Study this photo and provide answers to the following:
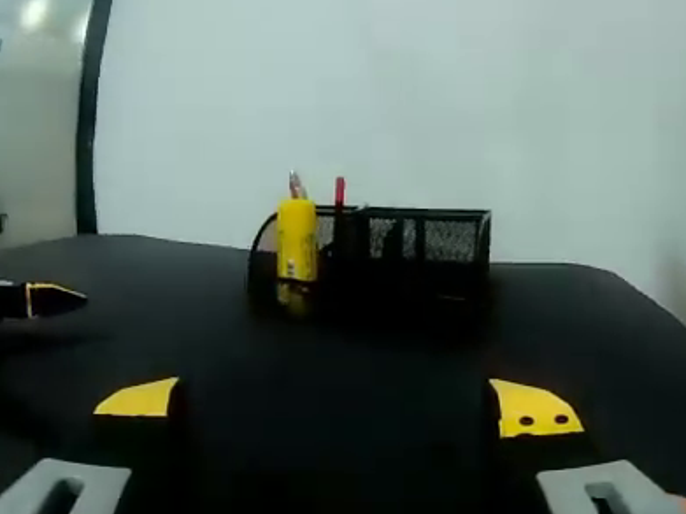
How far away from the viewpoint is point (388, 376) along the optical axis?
0.790 ft

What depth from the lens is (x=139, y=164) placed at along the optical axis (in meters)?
0.810

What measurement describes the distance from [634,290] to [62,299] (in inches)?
24.05

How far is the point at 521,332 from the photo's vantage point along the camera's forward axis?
0.292 m

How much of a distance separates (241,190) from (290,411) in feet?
1.917

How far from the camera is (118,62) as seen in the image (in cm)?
79.1

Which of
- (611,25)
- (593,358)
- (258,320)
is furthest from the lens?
(611,25)

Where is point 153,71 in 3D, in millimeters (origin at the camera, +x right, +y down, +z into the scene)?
(-469, -445, 747)

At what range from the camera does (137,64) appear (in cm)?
76.5

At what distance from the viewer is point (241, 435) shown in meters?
0.173

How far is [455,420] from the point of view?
185mm

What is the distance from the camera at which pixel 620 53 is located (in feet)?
1.362

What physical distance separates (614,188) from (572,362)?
0.403 meters

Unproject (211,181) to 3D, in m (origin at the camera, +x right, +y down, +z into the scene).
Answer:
(-0.276, -0.154, 0.735)

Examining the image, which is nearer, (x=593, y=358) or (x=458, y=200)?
(x=593, y=358)

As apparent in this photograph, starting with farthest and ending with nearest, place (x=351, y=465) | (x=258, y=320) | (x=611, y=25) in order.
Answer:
(x=611, y=25) → (x=258, y=320) → (x=351, y=465)

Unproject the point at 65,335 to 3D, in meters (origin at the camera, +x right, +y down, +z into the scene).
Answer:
(-0.246, 0.079, 0.262)

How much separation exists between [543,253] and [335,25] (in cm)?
53.6

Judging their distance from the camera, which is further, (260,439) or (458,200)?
(458,200)

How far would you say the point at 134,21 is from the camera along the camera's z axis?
2.463 feet

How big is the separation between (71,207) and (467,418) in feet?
3.652

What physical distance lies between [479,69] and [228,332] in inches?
20.73
